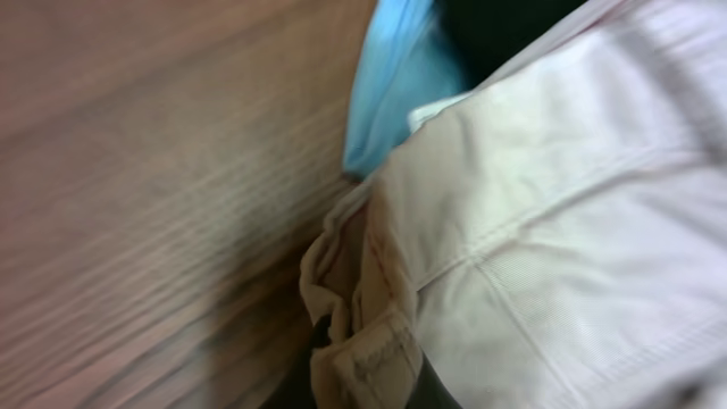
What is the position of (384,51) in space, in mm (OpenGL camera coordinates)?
(10, 61, -147)

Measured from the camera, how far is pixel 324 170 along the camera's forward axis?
0.14 metres

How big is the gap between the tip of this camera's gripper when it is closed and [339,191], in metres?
0.06

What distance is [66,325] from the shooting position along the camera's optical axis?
124mm

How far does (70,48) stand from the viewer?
5.10 inches

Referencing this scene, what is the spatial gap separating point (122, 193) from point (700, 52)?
24.7cm

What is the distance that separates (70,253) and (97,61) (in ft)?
0.23

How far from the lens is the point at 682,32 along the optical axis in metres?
0.16

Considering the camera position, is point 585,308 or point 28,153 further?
point 585,308

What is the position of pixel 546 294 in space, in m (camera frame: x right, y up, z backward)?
(0.077, -0.038, -0.151)

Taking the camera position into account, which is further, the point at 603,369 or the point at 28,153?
the point at 603,369

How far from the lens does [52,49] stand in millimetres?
128

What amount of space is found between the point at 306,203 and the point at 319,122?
3.3 centimetres

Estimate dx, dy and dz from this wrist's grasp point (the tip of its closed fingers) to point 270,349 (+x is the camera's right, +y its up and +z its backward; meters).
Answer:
(-0.033, -0.019, -0.041)

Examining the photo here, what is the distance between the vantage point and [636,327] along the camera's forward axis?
16.0cm

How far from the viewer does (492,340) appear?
0.479 feet

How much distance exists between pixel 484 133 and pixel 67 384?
0.573 ft

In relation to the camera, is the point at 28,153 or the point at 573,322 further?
the point at 573,322

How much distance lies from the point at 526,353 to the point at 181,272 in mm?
137

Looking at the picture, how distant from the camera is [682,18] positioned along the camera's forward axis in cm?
16.4

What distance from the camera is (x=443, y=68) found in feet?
0.49

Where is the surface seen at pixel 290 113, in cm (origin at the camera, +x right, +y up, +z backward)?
(-2.7, 3.5, -14.3)

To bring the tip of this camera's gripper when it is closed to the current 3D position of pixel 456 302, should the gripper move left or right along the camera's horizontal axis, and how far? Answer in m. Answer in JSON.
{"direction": "right", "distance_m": 0.038}

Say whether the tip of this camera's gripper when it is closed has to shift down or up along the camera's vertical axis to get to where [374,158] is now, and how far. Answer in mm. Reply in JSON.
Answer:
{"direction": "up", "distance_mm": 52}

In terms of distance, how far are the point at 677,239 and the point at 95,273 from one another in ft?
0.78
